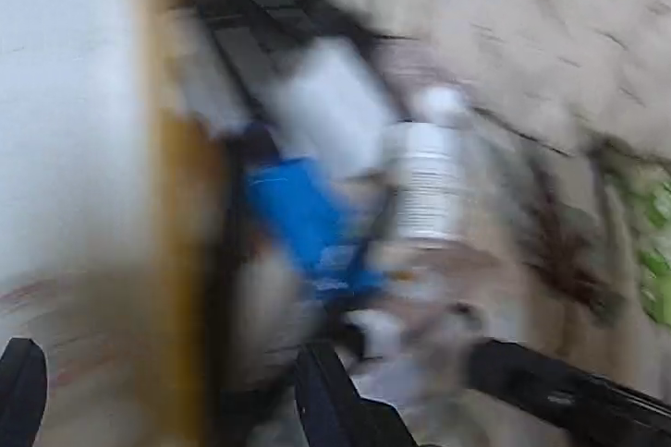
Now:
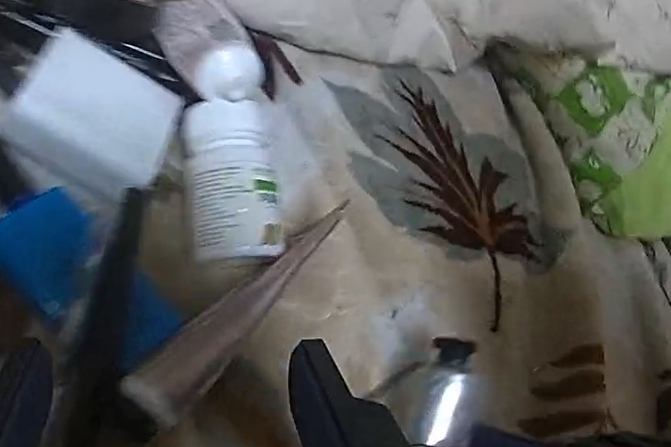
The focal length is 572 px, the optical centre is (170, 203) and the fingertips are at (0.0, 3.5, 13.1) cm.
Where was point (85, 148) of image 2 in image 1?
[339, 131]
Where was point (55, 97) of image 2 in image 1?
[323, 87]
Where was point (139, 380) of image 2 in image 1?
[369, 313]
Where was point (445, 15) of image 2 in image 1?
[570, 108]
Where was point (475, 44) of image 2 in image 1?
[593, 137]
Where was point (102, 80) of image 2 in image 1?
[354, 85]
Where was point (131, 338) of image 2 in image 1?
[356, 277]
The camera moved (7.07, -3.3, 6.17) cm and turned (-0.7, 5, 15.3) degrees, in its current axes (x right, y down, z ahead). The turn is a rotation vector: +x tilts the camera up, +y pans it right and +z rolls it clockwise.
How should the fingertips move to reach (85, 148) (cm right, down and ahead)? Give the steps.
Same point in image 1: (339, 131)
Lens distortion: small
Corrected for the turn = (339, 131) rotated by (0.7, -5, -15.3) degrees = (262, 91)
Parallax in x = 262 − 85 = 177 px
Pixels from centre = 262 − 170 = 92 px
Depth = (focal length × move right − pixels from centre × move ahead) ÷ parallax = (572 × 7.07 − 92 × 6.17) ÷ 177 = (4044.04 − 567.64) ÷ 177 = 3476.4 ÷ 177 = 19.6 cm
Right of the camera = (x − centre x) × depth ÷ focal length = (85 − 170) × 19.6 ÷ 572 = -2.9 cm
Down from the camera = (y − centre y) × depth ÷ focal length = (148 − 203) × 19.6 ÷ 572 = -1.9 cm
Offset = (right, down, depth) − fingertips = (-2.9, -1.9, 19.6) − (0.0, 3.5, 13.1) = (-2.9, -5.4, 6.5) cm
If I closed now, would that point be between the fingertips? no
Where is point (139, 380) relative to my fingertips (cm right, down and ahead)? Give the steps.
Same point in image 1: (369, 313)
Lens distortion: too large to triangulate
Estimated depth ≈ 15.8 cm
Right of the camera ≈ -0.9 cm
Down from the camera ≈ 5.1 cm
Offset = (right, down, depth) − fingertips = (-0.9, 5.1, 15.8) − (0.0, 3.5, 13.1) = (-0.9, 1.6, 2.7) cm
If I closed now, would that point be between the fingertips? no
